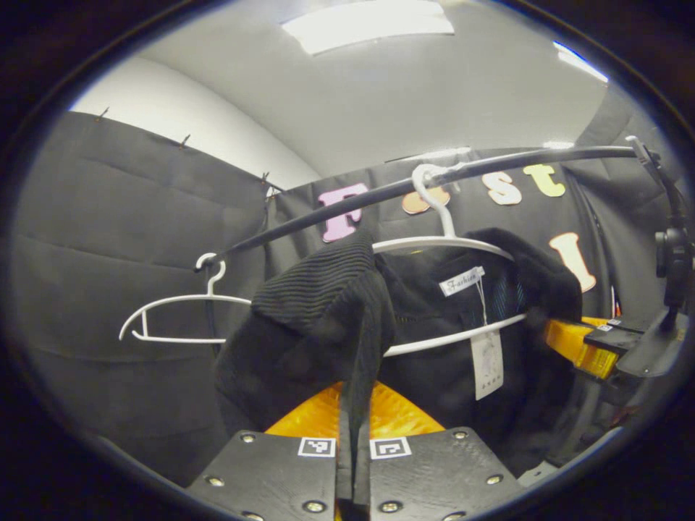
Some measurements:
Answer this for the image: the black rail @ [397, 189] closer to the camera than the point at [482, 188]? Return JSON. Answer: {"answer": true}
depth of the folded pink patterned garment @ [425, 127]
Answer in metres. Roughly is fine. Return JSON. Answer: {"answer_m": null}
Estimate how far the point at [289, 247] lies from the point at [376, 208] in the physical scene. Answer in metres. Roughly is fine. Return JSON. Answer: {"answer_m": 0.5}
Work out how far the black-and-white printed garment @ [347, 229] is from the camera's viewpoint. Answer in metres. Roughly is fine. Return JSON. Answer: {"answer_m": null}
